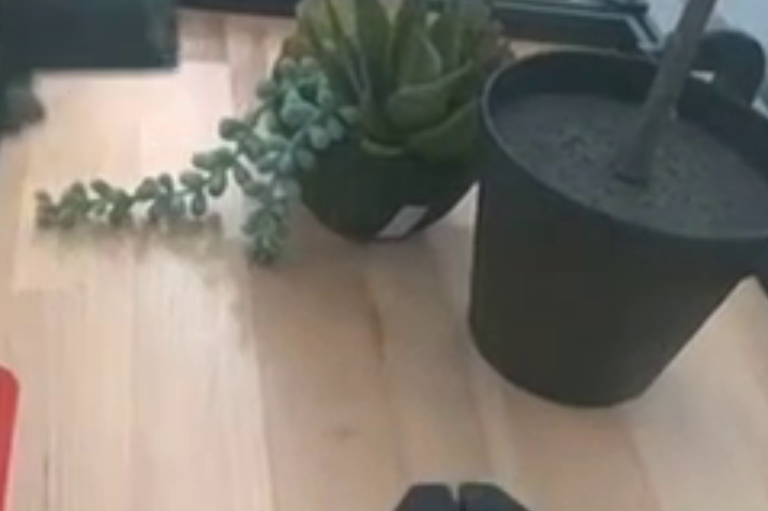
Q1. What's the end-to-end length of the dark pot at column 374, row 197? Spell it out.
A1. Sixty-four millimetres.

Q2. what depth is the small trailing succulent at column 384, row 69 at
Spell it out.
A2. Four hundred two millimetres.

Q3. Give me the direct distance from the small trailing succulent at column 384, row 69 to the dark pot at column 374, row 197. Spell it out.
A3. Fifty-four millimetres.

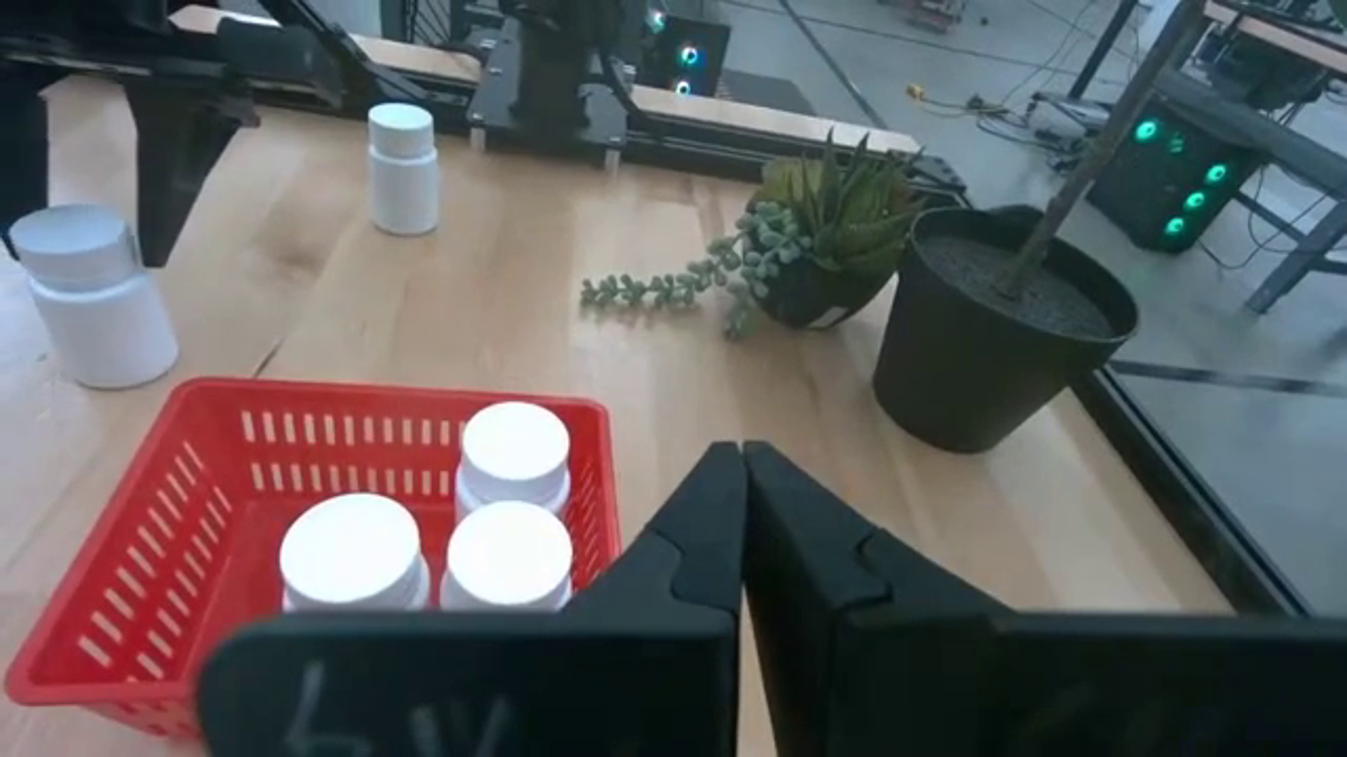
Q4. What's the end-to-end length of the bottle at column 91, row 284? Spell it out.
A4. Seventy-eight millimetres.

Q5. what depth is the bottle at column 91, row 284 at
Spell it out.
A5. Two hundred seventy-four millimetres.

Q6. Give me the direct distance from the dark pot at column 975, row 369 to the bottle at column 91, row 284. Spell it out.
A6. Three hundred ninety-three millimetres.

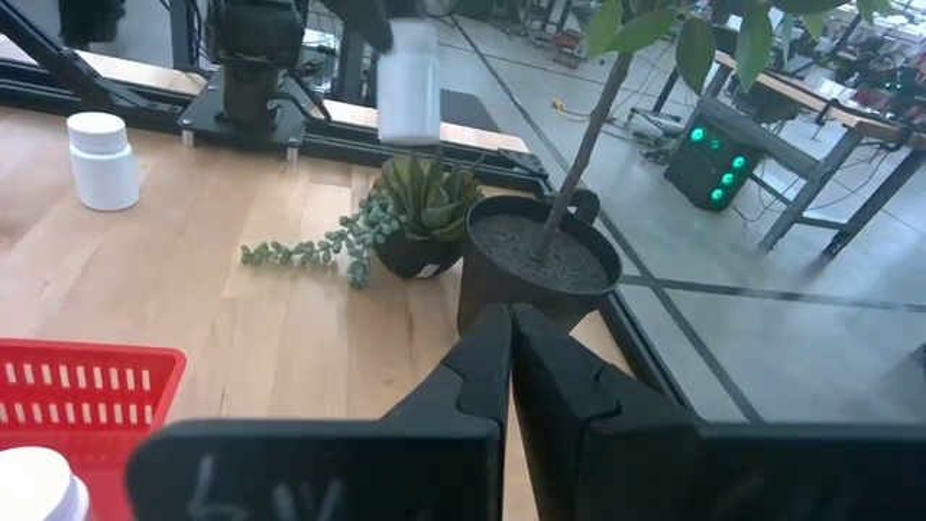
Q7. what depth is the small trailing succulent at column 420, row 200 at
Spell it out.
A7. Three hundred seventy-two millimetres.

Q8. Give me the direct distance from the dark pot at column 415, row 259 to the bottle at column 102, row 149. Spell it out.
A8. Two hundred fifty-nine millimetres.

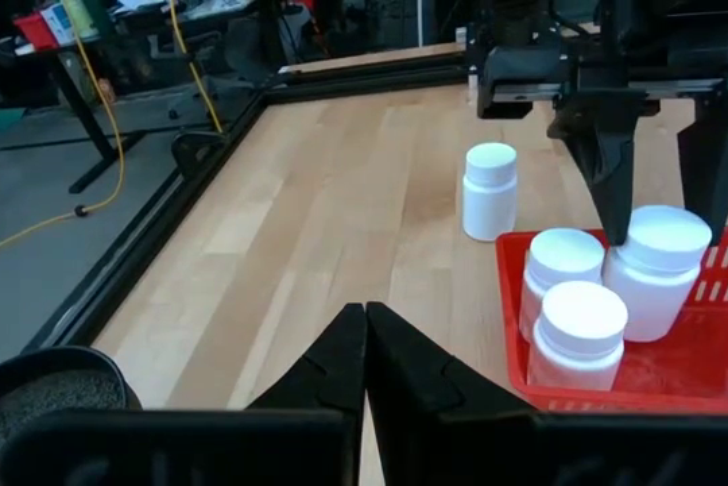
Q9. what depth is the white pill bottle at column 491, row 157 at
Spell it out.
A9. Three hundred twelve millimetres.

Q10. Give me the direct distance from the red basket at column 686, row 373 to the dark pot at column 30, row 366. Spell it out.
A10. Three hundred forty-five millimetres.

